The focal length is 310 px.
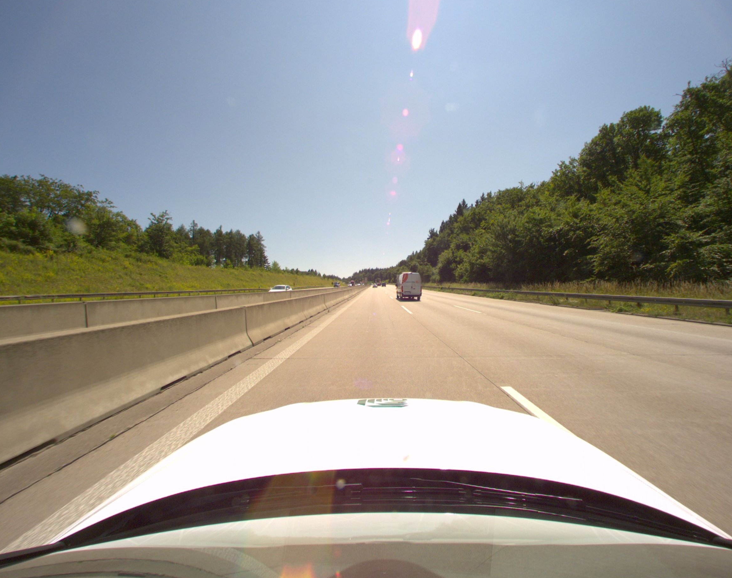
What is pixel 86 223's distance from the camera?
74.2m

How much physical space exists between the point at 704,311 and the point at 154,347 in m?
19.1

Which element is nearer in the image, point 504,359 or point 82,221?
point 504,359

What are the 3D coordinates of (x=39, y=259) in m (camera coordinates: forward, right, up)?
(30.67, -31.27, 2.79)

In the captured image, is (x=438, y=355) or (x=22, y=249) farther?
(x=22, y=249)

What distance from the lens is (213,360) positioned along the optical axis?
6018 mm

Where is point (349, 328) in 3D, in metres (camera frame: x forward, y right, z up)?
(11.28, -0.60, -1.43)

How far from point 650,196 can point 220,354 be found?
2931 centimetres

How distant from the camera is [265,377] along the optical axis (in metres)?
5.37

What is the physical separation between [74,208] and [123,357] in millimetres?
89096

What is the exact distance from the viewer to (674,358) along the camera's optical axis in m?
6.02

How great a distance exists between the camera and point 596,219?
2559cm

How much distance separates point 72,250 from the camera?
123 ft

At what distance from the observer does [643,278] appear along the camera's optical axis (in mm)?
20567

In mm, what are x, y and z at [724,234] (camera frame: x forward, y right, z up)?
(21988, 27148, 4069)

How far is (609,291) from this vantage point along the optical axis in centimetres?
1928

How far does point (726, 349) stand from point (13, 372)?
40.1 ft

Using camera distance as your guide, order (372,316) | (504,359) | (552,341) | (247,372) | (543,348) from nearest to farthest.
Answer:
(247,372) < (504,359) < (543,348) < (552,341) < (372,316)

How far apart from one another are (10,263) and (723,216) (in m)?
62.9

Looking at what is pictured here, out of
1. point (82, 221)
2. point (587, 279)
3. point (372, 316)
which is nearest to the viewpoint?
point (372, 316)

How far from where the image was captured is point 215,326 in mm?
6381

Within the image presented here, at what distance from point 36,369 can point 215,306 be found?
37.4 feet
